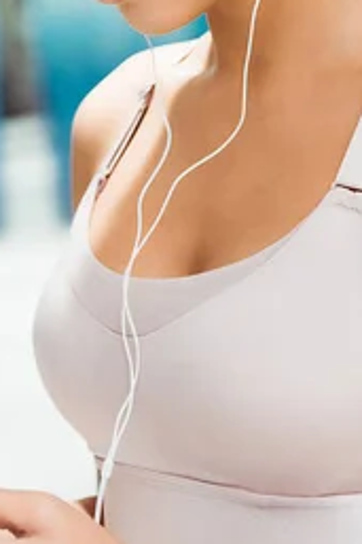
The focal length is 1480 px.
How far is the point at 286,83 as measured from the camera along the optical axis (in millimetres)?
1210

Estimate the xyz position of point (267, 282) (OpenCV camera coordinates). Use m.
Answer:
(0.06, 0.01, 1.09)

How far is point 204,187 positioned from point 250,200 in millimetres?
77

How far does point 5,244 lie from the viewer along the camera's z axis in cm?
475

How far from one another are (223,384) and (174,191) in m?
0.25

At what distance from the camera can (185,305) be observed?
112 cm

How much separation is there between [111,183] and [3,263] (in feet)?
11.2

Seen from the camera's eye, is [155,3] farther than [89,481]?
No

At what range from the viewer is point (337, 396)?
1.05 meters

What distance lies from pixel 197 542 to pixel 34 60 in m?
3.52

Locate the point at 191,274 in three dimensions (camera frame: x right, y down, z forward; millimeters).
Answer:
(8, 2, 1184)

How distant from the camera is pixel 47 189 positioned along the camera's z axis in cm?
473

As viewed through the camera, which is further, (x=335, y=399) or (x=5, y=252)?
(x=5, y=252)

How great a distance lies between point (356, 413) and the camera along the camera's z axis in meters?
1.05

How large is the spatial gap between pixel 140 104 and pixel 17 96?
319 cm

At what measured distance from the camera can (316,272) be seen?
1.08 metres

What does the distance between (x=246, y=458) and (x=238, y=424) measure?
3cm

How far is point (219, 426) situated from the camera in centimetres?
109

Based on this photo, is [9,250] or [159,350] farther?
[9,250]

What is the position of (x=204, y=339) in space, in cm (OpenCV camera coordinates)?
(2, 5, 110)

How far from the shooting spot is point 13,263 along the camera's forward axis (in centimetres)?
477
